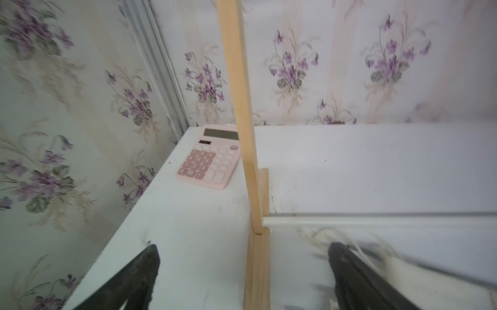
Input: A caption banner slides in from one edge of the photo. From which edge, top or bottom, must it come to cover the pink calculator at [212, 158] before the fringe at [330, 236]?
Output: top
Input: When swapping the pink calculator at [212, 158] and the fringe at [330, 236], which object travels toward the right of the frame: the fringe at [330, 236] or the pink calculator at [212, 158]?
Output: the pink calculator
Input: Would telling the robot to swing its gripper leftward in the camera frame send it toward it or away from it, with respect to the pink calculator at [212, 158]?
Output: toward it
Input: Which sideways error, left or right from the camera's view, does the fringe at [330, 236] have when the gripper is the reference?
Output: right
